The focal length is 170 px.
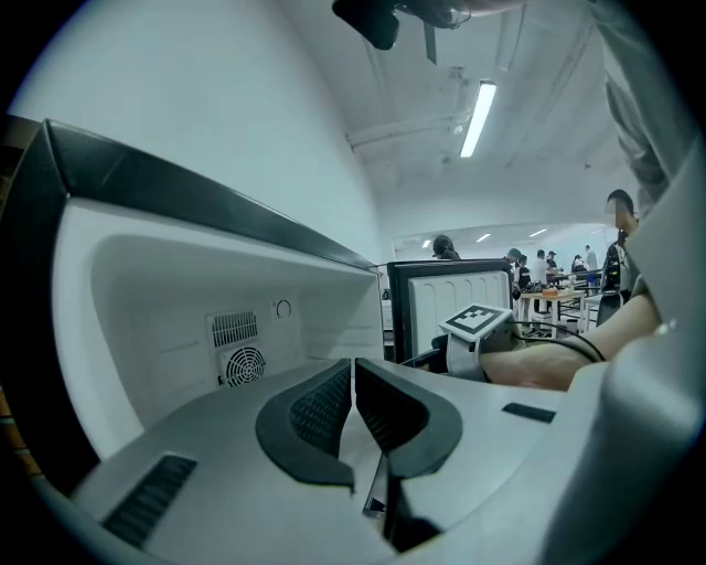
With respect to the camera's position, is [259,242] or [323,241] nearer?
[259,242]

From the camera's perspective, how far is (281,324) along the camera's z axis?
34.7cm

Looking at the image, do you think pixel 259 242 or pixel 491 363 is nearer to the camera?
pixel 259 242

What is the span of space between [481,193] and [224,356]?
3.82 m

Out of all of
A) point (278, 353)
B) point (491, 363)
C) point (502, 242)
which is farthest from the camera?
point (502, 242)

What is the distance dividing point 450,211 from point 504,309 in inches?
128.15

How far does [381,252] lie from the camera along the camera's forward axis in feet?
9.94

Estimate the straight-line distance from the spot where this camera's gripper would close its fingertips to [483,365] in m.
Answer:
0.11

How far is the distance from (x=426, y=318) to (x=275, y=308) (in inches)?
12.98

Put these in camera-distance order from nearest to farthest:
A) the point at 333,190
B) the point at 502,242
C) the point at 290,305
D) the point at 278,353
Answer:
the point at 278,353 < the point at 290,305 < the point at 333,190 < the point at 502,242

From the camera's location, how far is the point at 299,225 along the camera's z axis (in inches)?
4.01

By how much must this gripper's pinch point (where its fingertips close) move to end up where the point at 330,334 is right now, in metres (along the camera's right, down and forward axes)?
(-0.061, 0.075, 0.268)

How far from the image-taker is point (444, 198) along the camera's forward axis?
2.66 meters

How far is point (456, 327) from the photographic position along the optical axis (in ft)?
0.53

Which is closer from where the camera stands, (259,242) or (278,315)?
(259,242)

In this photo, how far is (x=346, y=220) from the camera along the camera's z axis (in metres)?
1.20

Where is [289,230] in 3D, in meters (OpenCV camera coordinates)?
(-0.037, -0.030, 0.093)

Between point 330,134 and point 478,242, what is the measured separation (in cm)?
376.0

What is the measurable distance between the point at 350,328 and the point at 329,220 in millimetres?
703

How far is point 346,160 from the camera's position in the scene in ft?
4.47

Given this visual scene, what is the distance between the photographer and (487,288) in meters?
0.38

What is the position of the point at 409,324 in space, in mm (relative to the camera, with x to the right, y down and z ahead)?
(120, 94, 335)

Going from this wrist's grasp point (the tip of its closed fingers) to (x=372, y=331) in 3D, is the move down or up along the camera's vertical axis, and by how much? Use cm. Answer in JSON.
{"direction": "down", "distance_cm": 5.8}

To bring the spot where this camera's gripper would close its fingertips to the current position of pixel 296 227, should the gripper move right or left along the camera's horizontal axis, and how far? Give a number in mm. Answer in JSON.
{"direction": "left", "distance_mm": 43}

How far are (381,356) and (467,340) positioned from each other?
0.24m

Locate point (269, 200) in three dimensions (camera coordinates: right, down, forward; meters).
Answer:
(-0.255, -0.246, 0.453)

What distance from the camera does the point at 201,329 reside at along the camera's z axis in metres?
0.19
